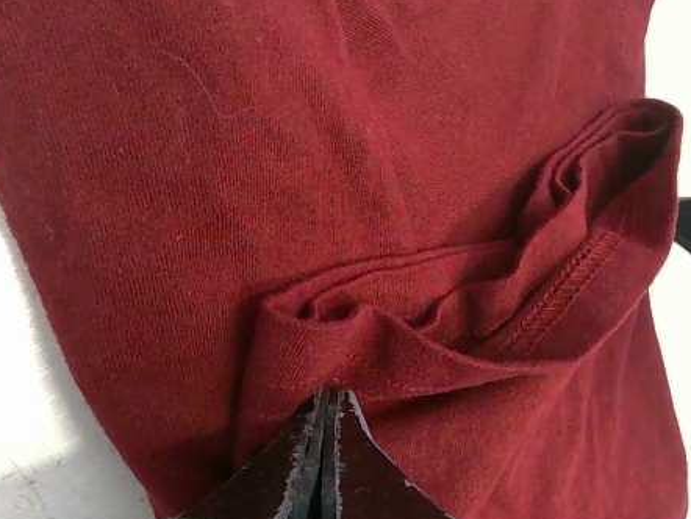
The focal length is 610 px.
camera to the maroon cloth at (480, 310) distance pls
The camera is 16.9cm from the maroon cloth at (480, 310).
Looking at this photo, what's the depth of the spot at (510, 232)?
I'd say 18.9cm.
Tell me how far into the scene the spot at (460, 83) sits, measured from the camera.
Somewhere near 17.0cm.
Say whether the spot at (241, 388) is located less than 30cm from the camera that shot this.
yep
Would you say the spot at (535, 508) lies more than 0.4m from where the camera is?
nope
